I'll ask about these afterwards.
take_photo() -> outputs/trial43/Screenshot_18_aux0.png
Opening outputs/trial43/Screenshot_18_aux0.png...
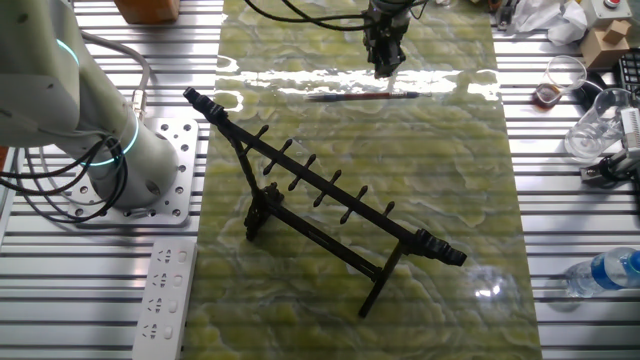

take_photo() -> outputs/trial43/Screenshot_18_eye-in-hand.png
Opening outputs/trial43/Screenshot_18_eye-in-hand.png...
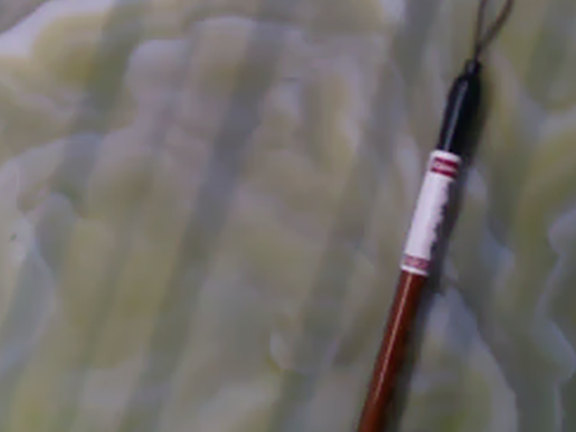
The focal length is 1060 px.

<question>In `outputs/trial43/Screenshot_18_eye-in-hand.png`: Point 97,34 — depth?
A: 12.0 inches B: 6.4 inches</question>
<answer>A</answer>
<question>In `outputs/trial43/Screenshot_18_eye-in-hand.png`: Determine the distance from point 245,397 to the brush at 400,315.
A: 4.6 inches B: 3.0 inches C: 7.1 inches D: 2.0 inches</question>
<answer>D</answer>
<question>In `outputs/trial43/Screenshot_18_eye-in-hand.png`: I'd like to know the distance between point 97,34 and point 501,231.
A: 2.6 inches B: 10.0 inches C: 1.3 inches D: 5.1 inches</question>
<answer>D</answer>
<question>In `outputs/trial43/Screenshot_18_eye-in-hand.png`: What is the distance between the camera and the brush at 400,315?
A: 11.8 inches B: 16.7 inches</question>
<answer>A</answer>
